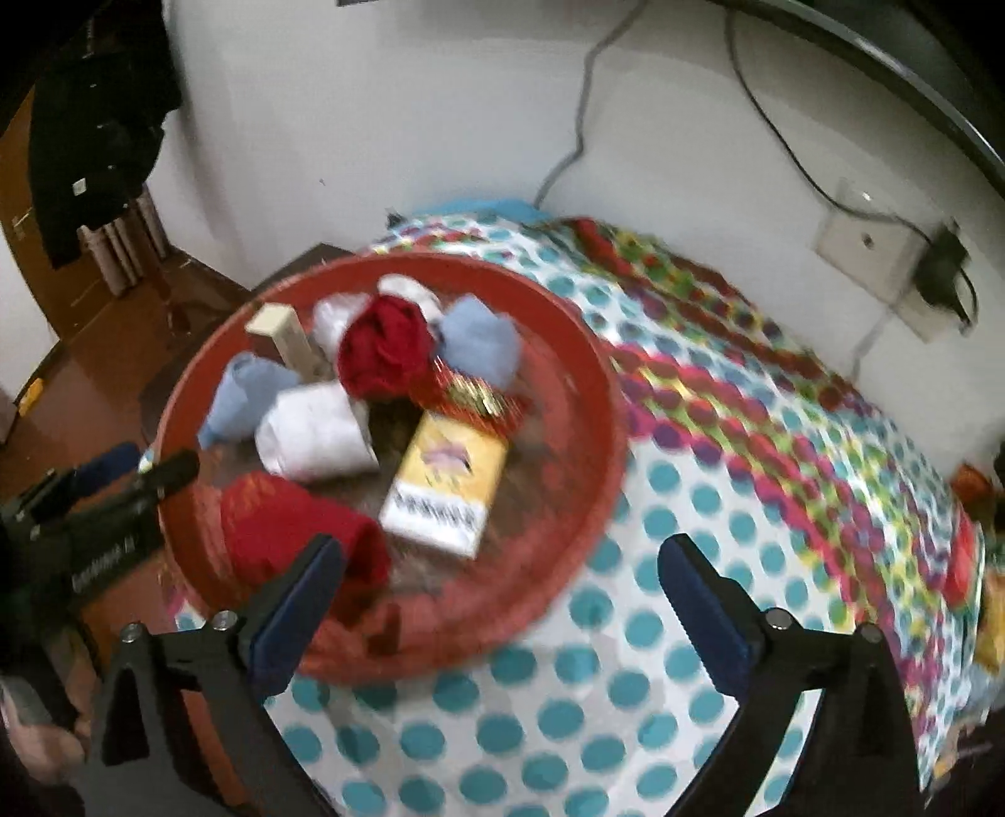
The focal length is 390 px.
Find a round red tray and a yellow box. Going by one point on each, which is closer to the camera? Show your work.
Round red tray: at (591, 403), depth ≈ 25.5 cm
Yellow box: at (443, 484), depth ≈ 19.9 cm
Comparison: 19.9 < 25.5
Closer to the camera: yellow box
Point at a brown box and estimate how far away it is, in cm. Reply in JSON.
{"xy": [283, 340], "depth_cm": 23.1}
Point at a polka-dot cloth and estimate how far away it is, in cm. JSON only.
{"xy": [723, 503], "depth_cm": 23.1}
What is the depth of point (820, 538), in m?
0.21
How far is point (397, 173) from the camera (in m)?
0.46
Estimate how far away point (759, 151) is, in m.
0.22
